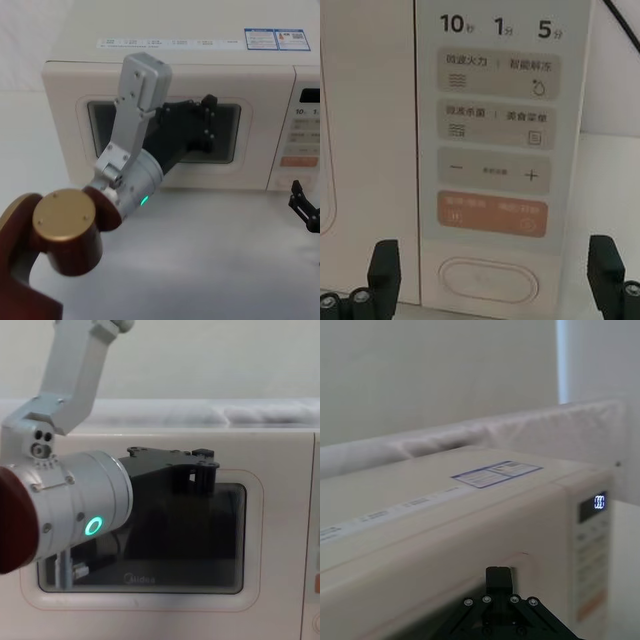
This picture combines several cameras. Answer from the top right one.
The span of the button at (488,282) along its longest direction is 0.06m.
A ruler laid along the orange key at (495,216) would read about 0.06m.
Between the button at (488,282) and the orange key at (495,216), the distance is 0.05m.
